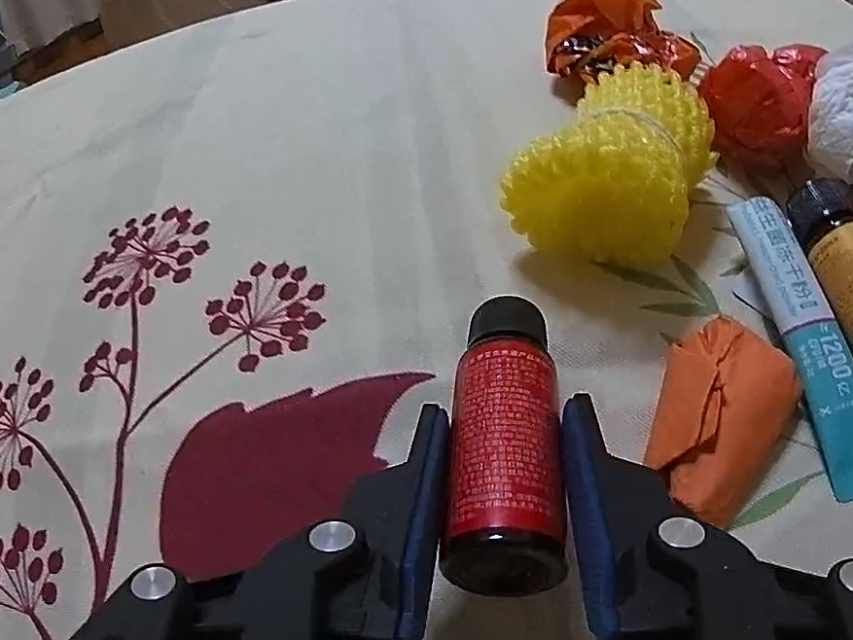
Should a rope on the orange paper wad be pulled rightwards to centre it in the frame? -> no
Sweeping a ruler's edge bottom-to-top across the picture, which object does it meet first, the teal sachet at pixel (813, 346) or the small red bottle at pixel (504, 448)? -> the small red bottle
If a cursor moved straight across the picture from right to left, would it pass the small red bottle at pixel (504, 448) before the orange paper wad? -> no
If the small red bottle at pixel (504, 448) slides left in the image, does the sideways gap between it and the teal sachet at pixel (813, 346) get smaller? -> no
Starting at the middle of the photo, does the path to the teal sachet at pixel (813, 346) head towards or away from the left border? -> away from
